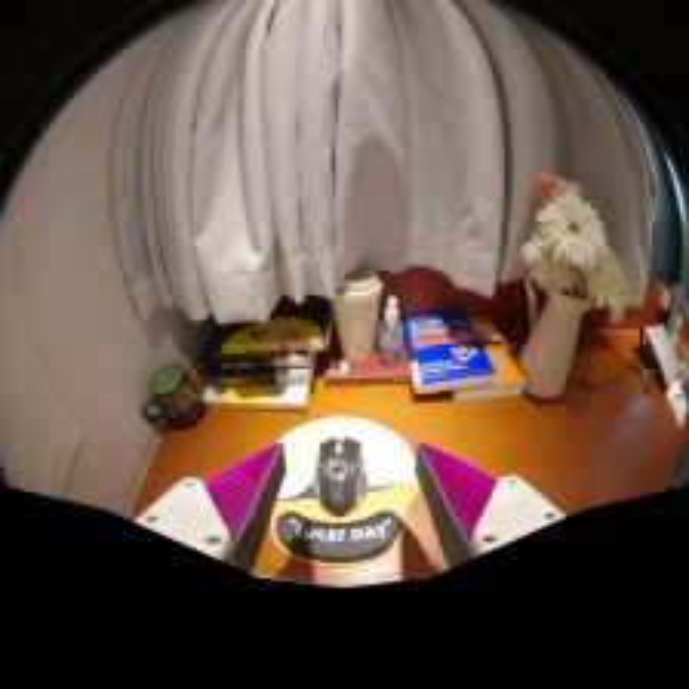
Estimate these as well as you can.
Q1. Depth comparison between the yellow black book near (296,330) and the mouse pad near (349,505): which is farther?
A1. the yellow black book

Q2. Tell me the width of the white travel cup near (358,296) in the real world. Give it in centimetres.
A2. 6.8 cm

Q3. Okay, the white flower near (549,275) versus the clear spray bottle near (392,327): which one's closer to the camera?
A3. the white flower

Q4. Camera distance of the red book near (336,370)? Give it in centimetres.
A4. 50.8 cm

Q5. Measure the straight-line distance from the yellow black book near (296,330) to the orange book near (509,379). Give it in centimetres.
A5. 40.7 cm

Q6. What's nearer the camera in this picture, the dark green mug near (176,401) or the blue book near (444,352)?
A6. the dark green mug

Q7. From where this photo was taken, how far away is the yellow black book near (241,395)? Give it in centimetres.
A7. 47.4 cm

